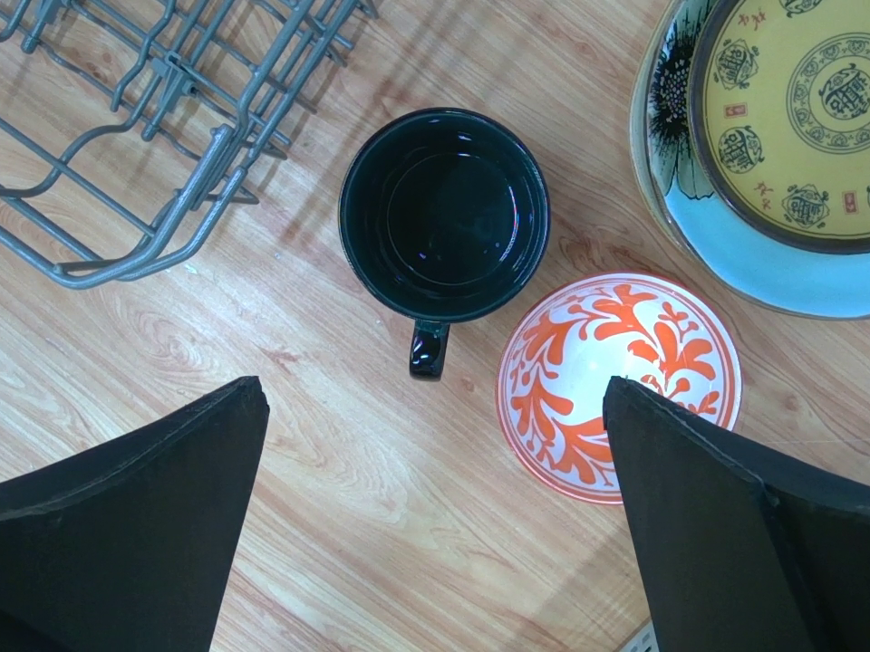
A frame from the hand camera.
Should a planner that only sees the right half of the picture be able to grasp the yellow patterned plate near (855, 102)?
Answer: Yes.
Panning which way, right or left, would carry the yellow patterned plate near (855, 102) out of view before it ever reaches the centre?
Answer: Left.
